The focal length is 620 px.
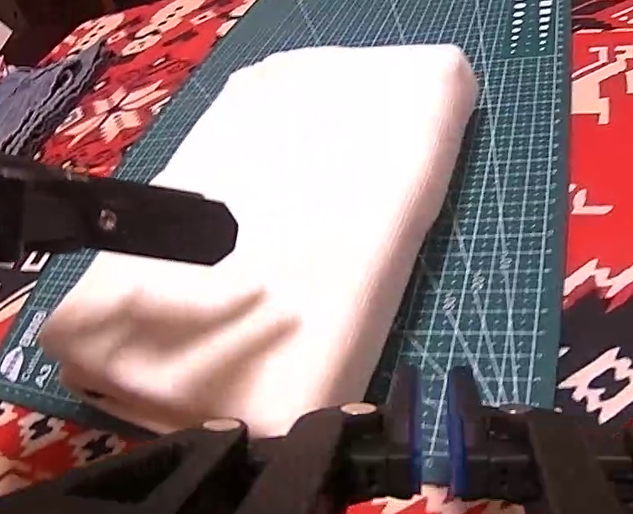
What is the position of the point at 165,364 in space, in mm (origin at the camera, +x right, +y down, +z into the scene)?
(-54, 38, 216)

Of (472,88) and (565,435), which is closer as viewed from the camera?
(565,435)

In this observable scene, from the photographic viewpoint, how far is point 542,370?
205mm

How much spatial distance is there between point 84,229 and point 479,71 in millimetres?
276

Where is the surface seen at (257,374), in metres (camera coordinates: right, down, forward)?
(-0.020, 0.038, 0.200)

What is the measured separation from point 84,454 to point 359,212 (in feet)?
0.539

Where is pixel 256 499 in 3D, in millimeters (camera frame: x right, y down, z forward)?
(-8, 29, 72)

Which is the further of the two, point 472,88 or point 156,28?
point 156,28

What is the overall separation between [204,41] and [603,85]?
37.2 centimetres

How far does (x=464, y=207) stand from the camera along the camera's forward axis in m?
0.276

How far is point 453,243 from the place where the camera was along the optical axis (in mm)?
264

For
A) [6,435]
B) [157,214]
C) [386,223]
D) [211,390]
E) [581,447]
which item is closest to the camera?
[581,447]

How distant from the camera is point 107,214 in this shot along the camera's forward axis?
15.7 centimetres

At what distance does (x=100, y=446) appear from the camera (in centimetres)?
25.9

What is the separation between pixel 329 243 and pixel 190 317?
5.8 cm

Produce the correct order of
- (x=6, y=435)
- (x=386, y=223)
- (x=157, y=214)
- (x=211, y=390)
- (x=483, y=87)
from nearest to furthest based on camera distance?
(x=157, y=214)
(x=211, y=390)
(x=386, y=223)
(x=6, y=435)
(x=483, y=87)

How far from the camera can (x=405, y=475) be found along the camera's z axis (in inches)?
3.69

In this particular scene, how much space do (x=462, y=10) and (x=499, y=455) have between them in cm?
40.2

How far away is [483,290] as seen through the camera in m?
0.240

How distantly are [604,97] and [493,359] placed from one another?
0.174 metres

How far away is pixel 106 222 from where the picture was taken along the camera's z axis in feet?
0.516

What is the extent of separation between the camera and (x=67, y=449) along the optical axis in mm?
265

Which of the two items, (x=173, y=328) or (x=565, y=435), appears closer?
(x=565, y=435)
